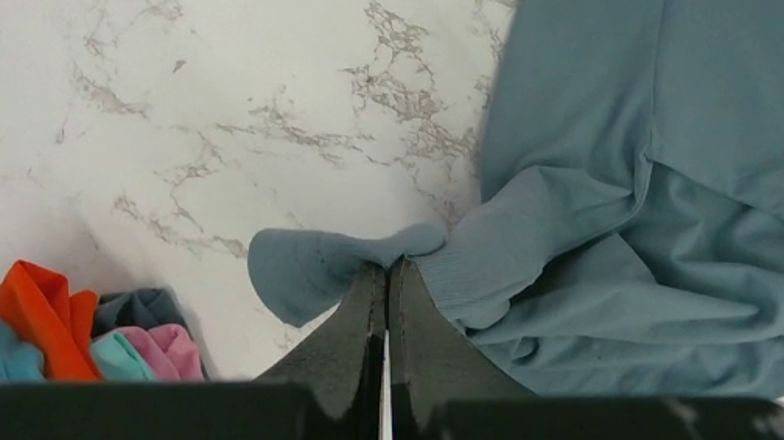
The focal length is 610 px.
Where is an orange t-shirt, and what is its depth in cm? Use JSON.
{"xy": [35, 302], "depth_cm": 38.5}
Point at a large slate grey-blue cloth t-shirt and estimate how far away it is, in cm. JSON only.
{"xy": [674, 235], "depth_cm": 37.8}
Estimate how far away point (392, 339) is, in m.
0.10
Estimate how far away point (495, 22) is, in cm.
41.9
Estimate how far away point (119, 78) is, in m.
0.46
